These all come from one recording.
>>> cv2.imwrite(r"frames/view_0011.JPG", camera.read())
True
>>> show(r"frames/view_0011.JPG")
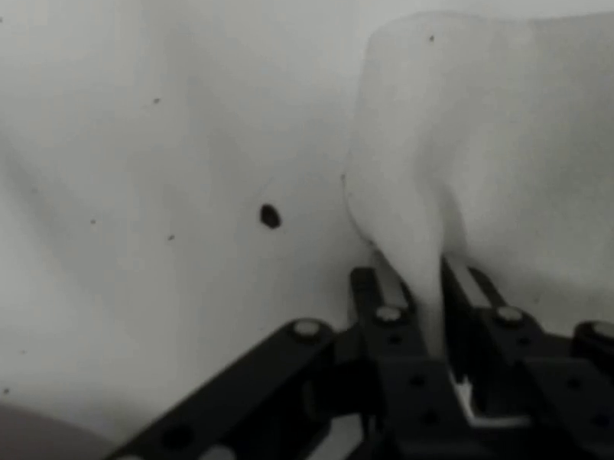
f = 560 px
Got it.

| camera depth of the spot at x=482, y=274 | 6 inches. |
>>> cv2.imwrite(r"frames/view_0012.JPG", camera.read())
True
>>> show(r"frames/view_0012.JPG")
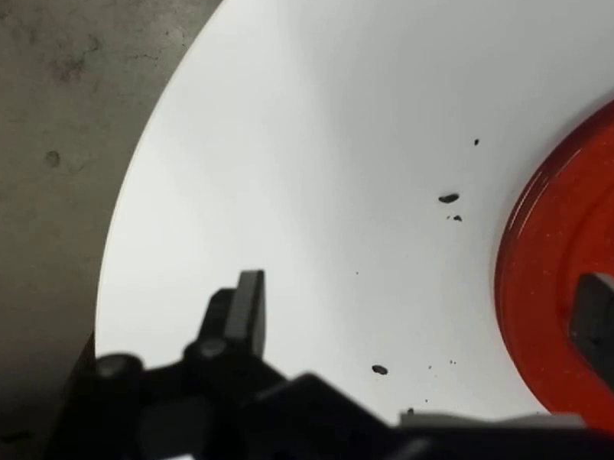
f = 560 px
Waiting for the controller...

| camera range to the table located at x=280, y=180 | 15 inches. |
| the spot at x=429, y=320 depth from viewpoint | 16 inches. |
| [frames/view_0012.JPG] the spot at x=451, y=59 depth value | 13 inches. |
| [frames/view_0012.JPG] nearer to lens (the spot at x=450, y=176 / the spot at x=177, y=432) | The spot at x=177, y=432. |
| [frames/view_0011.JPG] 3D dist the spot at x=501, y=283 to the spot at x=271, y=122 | 3 inches. |
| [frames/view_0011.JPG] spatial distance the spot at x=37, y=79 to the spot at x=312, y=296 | 4 inches. |
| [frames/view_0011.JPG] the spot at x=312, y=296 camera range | 7 inches. |
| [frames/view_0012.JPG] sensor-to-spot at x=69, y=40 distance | 45 inches. |
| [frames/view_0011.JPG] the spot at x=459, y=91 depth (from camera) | 6 inches. |
